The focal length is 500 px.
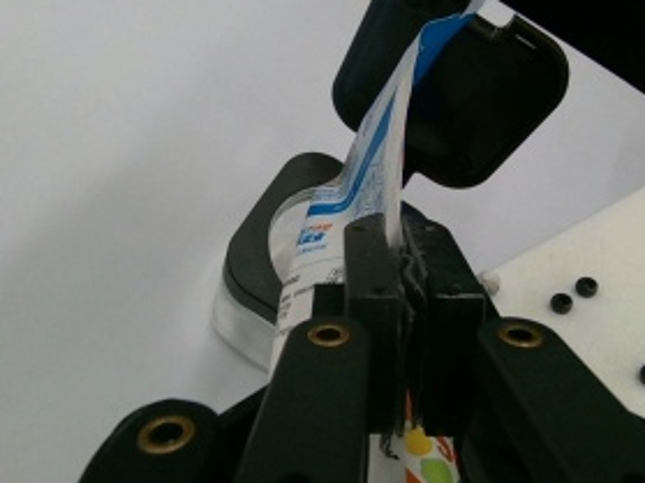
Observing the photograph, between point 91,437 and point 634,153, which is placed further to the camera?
point 634,153

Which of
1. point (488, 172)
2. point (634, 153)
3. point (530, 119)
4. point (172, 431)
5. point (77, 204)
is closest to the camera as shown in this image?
point (172, 431)

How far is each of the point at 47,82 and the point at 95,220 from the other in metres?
0.092

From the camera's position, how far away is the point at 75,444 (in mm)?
217

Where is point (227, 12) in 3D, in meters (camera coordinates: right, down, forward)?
(-0.065, -0.157, 0.348)

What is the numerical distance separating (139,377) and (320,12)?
11.15 inches

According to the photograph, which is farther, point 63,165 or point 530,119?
point 63,165

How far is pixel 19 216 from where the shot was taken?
0.830ft

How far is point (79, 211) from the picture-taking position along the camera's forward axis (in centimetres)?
26.2

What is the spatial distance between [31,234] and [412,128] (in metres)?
0.190

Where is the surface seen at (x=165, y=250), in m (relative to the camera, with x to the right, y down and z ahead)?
(-0.082, 0.005, 0.265)

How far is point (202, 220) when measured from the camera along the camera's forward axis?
27.7cm

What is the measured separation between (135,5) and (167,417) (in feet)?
1.097

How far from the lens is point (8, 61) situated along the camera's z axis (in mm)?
288

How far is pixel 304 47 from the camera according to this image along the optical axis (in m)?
0.354

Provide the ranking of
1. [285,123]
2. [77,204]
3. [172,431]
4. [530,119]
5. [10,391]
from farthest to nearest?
[285,123], [77,204], [10,391], [530,119], [172,431]

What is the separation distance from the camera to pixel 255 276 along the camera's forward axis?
0.185 m

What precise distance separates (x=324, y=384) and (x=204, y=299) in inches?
8.07

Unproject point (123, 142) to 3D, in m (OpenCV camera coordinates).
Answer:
(-0.111, -0.055, 0.285)

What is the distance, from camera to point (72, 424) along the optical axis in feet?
0.722

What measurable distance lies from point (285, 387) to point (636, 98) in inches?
19.51

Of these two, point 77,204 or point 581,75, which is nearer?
point 77,204

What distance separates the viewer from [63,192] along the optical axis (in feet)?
0.865
